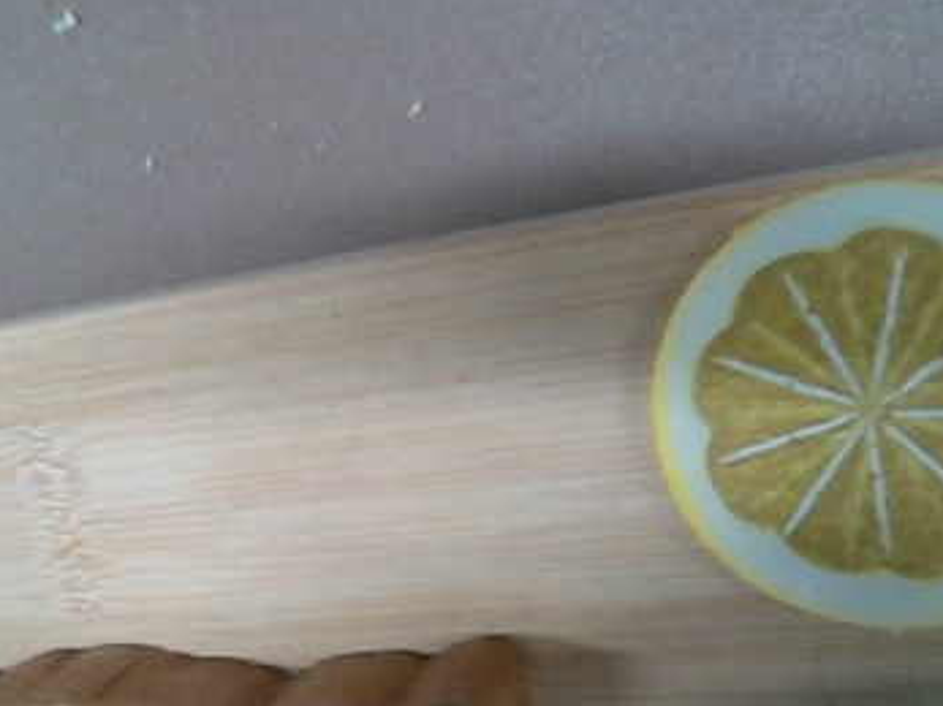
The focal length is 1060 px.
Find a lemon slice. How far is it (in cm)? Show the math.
Position in the image: (903, 381)
Endpoints: (900, 183), (900, 625)
Size in pixels = 625 - 183 = 442 px
Actual size: about 5.7 cm
Distance = focal length * actual size / size in pixels = 1060 * 5.7 / 442 = 13.7 cm
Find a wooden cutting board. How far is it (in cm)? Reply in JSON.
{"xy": [392, 446], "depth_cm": 15.9}
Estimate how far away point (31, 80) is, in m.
0.174
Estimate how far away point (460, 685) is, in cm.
15.2
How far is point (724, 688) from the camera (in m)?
0.154
